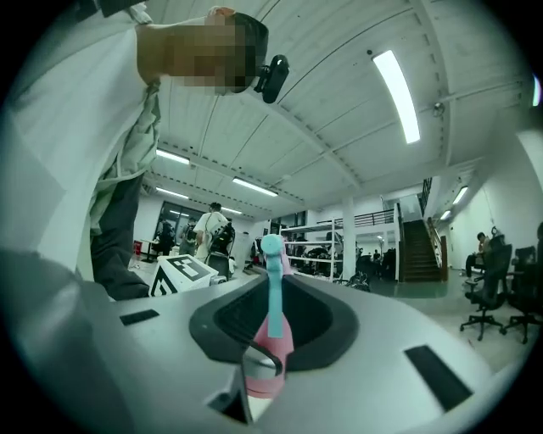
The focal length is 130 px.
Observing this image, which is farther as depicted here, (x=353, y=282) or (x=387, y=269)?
(x=387, y=269)

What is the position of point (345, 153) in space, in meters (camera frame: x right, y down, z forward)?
(1.288, -1.072, 2.055)

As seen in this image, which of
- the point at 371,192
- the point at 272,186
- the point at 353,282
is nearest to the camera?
the point at 353,282

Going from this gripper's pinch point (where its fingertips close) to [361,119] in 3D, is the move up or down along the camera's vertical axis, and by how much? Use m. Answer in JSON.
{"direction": "up", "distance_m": 1.348}

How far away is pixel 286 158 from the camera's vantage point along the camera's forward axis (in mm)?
2421

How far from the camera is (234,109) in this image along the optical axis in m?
1.494

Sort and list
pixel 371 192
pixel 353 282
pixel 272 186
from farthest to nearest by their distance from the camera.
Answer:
pixel 272 186 > pixel 371 192 > pixel 353 282

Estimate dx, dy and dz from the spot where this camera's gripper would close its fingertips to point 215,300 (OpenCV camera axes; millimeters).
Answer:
(-27, -2, -45)

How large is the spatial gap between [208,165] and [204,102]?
150.4 cm

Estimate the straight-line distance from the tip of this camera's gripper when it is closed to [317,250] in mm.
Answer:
3383

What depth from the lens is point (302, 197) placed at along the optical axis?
4.008 m

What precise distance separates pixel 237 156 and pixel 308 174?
1612mm

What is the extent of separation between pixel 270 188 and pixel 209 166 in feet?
5.497

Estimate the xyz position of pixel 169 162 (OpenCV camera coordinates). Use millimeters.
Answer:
(-2777, -1320, 2683)

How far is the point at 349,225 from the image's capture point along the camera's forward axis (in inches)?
111.89

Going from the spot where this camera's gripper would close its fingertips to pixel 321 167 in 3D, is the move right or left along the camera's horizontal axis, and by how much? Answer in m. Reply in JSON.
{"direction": "right", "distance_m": 0.970}

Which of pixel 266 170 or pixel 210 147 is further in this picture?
pixel 266 170

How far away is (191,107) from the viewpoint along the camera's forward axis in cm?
139.1

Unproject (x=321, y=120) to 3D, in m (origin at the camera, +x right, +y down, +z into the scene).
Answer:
(0.652, -1.303, 1.538)

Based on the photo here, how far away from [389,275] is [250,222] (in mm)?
5279

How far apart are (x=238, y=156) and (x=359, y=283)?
3.333 metres

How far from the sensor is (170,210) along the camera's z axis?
13.091 ft

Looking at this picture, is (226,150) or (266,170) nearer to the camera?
(226,150)

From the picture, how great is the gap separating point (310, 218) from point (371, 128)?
345.8 centimetres

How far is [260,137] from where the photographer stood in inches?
78.38

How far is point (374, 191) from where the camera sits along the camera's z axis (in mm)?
2576

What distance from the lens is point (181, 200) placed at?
424.4 cm
